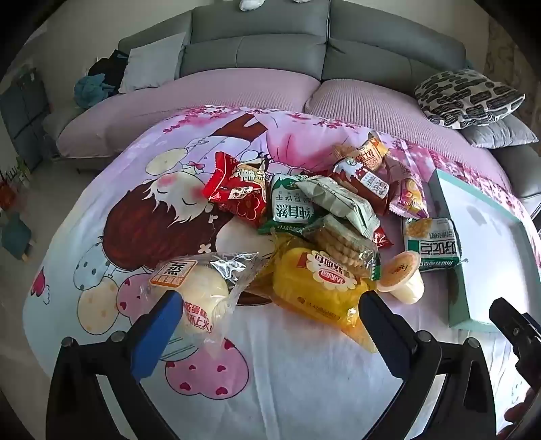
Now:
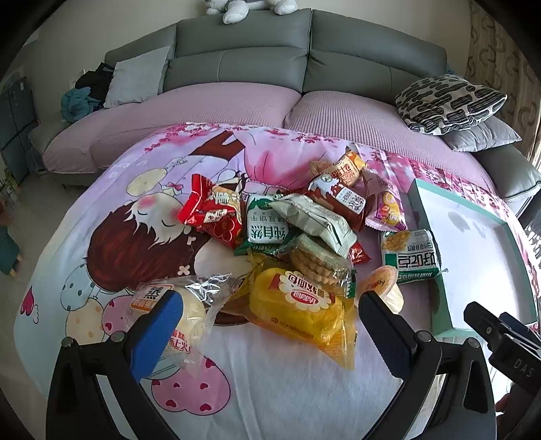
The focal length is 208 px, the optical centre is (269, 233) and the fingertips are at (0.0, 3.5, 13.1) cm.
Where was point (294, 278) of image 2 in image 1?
[320, 258]
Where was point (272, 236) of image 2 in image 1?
[297, 216]
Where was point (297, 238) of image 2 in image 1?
[322, 218]
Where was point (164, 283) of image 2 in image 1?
[187, 259]
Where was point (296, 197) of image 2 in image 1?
[321, 178]
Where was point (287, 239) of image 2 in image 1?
[313, 220]
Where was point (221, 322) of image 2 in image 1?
[244, 302]
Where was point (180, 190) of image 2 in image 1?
[201, 169]
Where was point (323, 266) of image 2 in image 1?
[350, 247]
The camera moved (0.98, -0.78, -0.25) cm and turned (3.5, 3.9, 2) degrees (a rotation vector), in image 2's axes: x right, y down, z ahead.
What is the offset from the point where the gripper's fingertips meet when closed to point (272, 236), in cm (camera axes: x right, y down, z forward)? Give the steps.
Same point in image 1: (297, 216)
Lens distortion: too large to triangulate
Depth by eye ≈ 19.2 cm
Right of the camera = (x - centre x) · depth / focal length = (272 - 269) · 19.2 / 208 = 0.3 cm
Down from the camera = (y - centre y) · depth / focal length = (236 - 233) · 19.2 / 208 = 0.3 cm
Offset = (right, down, depth) - fingertips = (0.3, 0.3, 19.2) - (0.0, 3.5, 13.1) = (0.3, -3.2, 6.1) cm
Between the fingers? no
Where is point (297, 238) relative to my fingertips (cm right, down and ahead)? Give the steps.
Same point in image 1: (322, 218)
Lens distortion: too large to triangulate
Depth by eye ≈ 16.7 cm
Right of the camera = (x - centre x) · depth / focal length = (297 - 269) · 16.7 / 208 = 2.2 cm
Down from the camera = (y - centre y) · depth / focal length = (238 - 233) · 16.7 / 208 = 0.4 cm
Offset = (right, down, depth) - fingertips = (2.2, 0.4, 16.7) - (0.0, 3.5, 13.1) = (2.2, -3.1, 3.6) cm
Between the fingers? no
